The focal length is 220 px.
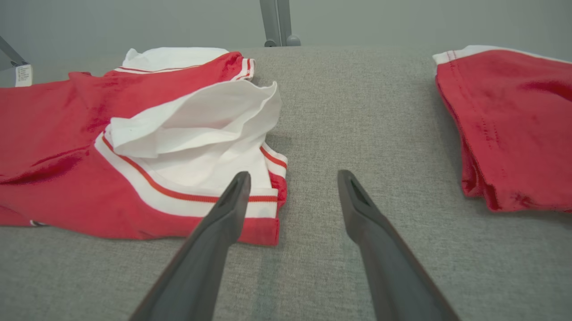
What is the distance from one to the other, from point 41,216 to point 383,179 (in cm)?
25.7

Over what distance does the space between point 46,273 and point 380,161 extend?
9.88 inches

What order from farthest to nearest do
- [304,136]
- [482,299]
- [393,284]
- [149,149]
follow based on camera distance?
[304,136]
[149,149]
[482,299]
[393,284]

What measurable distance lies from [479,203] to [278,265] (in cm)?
14.1

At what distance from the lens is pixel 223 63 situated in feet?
0.847

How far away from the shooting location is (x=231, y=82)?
13.9 cm

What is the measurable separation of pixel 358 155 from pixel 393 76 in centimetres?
12.5

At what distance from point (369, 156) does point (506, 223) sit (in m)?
0.096

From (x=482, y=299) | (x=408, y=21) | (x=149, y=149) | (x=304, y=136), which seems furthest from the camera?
(x=408, y=21)

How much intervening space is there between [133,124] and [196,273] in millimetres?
134

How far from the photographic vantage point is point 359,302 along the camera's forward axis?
120 millimetres

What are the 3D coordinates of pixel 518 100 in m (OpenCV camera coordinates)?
(0.155, -0.040, 0.139)

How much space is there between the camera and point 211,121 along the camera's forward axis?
15.5 centimetres

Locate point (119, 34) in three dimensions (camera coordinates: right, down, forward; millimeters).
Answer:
(-509, -387, 658)

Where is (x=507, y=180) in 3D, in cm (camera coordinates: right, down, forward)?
(13.1, 1.2, 12.5)

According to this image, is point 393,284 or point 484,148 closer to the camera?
point 393,284

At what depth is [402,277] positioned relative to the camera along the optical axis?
60 mm

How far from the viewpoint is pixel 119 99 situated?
230 millimetres

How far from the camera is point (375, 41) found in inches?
22.69

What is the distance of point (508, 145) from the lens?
0.133m

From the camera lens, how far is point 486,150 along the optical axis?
0.443 feet

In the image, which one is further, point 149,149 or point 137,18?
point 137,18

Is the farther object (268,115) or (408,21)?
(408,21)
